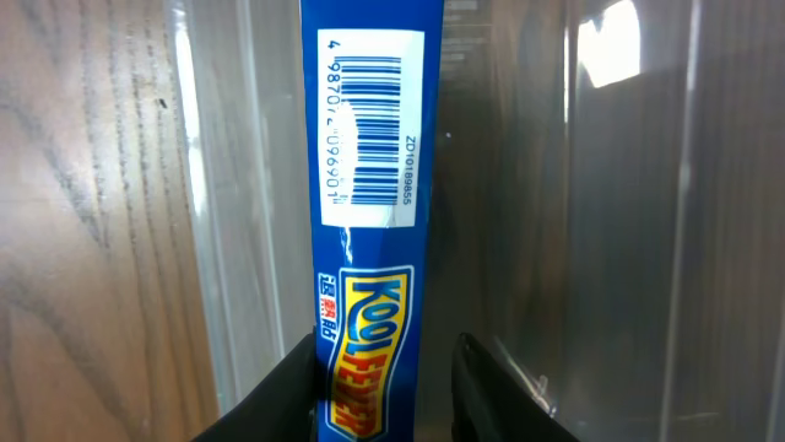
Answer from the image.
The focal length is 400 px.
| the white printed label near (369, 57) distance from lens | 2.7 inches |
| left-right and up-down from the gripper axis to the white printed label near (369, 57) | left: 0.1 inches, up: 2.7 inches |
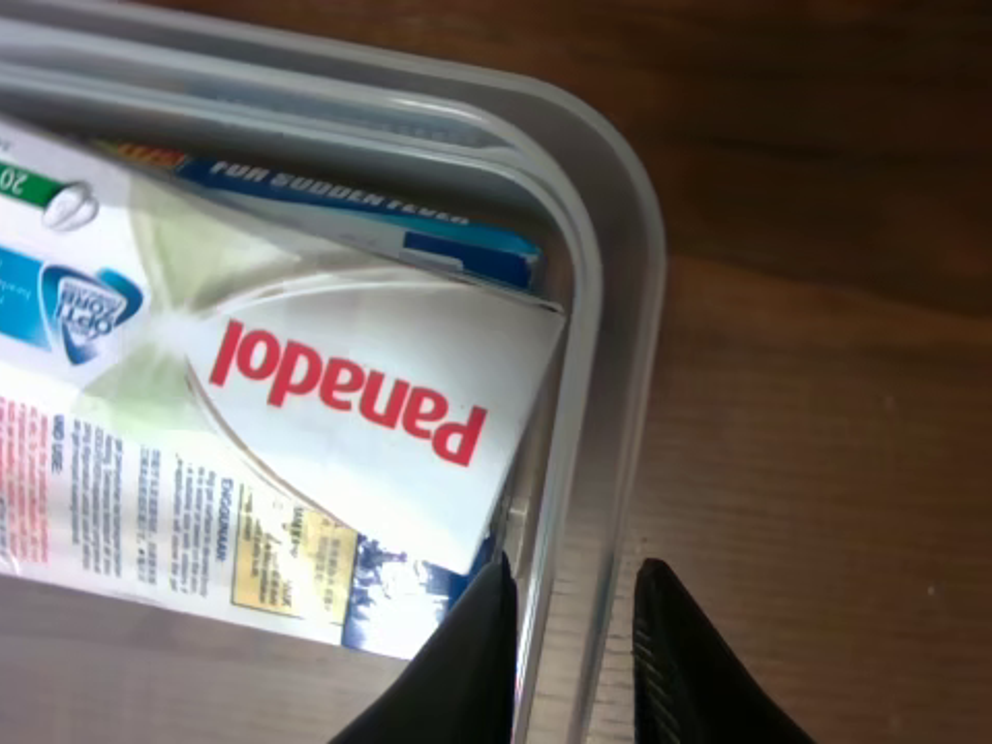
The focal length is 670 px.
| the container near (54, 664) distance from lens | 7.8 inches |
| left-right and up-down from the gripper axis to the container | left: 6.2 inches, down: 3.6 inches |
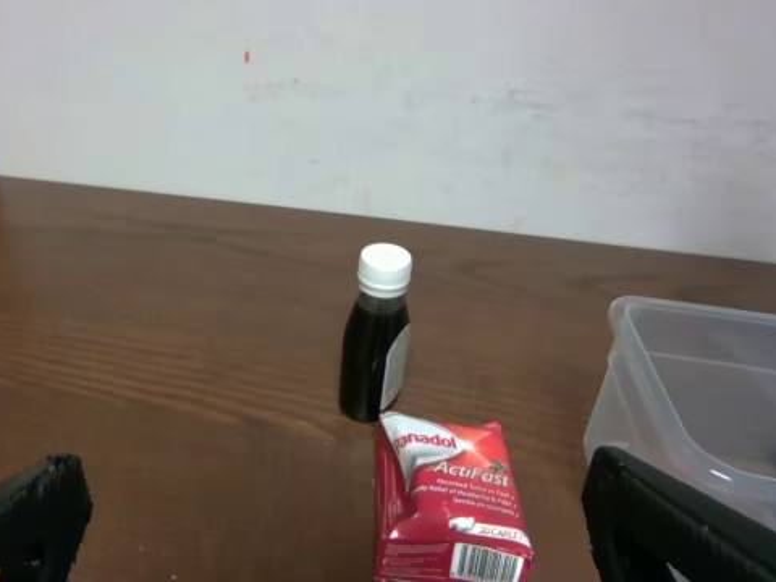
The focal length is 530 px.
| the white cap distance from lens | 11.6 inches |
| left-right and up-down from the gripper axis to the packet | right: 2.3 inches, down: 5.0 inches |
